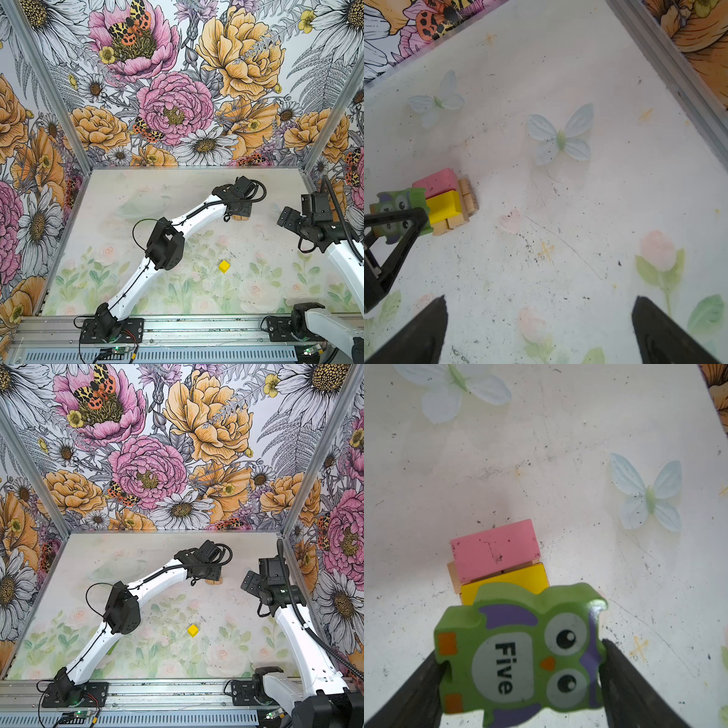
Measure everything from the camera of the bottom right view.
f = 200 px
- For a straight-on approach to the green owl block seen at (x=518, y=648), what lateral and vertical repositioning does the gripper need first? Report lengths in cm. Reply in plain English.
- Lining up the fingers on the green owl block seen at (x=518, y=648) means moving them 0.2 centimetres left and 1.5 centimetres up.
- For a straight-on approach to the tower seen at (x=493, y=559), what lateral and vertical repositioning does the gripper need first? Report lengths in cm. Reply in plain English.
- Lining up the fingers on the tower seen at (x=493, y=559) means moving them 2.0 centimetres left and 1.2 centimetres up.
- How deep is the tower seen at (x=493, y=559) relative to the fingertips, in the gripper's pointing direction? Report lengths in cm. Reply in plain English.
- The gripper's remaining advance to be level with the tower seen at (x=493, y=559) is 6.0 centimetres.
